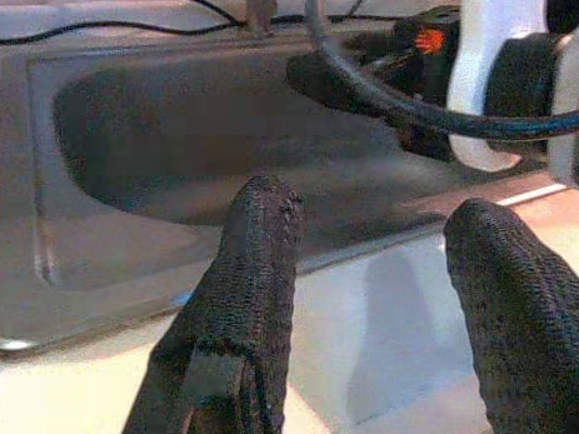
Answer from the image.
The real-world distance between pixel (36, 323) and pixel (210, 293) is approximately 12.6 cm.
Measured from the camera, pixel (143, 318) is 17.4 cm away.
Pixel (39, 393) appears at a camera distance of 15.1 cm.
